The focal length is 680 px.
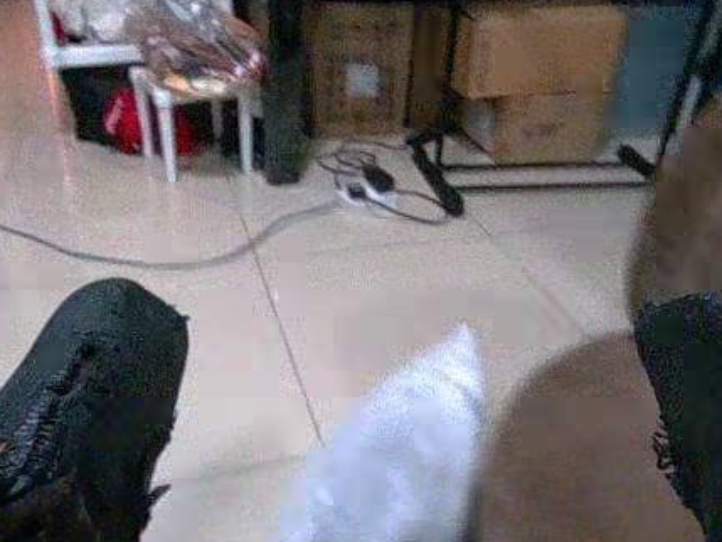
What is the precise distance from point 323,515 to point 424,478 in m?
0.08

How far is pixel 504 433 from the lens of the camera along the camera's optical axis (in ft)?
1.87

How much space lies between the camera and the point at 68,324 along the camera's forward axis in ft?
0.27

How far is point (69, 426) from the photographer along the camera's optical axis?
0.07 metres

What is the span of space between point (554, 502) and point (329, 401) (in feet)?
2.15

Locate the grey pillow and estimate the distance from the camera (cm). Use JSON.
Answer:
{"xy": [377, 505], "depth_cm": 47.5}

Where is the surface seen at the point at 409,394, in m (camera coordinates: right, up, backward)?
(0.042, -0.104, -0.577)

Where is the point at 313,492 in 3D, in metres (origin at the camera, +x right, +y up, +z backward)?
(-0.035, -0.169, -0.525)

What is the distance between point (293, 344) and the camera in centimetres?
122.1

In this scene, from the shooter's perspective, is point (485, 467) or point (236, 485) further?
point (236, 485)

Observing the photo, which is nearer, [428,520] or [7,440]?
[7,440]

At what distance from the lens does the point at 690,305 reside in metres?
0.10

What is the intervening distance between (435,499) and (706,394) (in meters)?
0.44

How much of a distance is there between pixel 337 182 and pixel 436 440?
1278 mm

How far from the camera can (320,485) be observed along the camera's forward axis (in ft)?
1.71

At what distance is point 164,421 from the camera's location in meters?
0.09

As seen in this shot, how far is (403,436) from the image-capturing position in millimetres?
530

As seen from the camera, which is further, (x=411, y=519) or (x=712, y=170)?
(x=712, y=170)
